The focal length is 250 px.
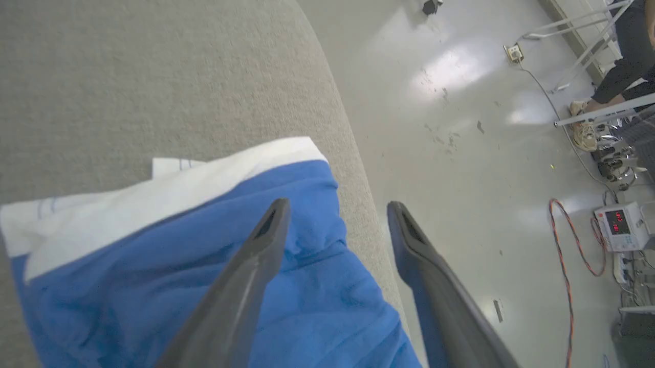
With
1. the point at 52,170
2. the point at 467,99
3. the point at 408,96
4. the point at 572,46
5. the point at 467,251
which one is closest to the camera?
the point at 52,170

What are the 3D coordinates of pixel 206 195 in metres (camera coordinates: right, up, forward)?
(-0.071, -0.008, 0.149)

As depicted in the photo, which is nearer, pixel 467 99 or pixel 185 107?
pixel 185 107

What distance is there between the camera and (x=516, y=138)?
1.260 meters

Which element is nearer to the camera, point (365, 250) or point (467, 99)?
point (365, 250)

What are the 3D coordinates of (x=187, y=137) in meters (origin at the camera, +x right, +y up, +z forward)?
(-0.086, 0.028, 0.155)

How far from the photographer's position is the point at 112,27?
15.0 centimetres

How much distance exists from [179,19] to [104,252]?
161 millimetres

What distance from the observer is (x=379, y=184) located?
781 millimetres

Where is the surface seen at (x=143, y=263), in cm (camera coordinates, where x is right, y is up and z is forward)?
(-8.9, -3.9, 12.0)

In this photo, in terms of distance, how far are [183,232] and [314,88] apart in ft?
0.536

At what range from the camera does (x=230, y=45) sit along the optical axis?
193 millimetres

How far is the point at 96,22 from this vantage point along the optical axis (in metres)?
0.146

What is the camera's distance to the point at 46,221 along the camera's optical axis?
11.0 cm

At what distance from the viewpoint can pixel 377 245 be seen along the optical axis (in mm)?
224

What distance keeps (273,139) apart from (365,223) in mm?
106

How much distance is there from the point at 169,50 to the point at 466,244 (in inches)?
37.65

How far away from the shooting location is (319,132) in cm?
21.5

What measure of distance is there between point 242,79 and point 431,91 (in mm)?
1038

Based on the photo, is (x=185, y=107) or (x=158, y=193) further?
(x=185, y=107)

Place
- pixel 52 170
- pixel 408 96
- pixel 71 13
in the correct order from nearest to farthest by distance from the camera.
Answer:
pixel 52 170 < pixel 71 13 < pixel 408 96

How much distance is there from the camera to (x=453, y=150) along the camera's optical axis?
99.5 centimetres
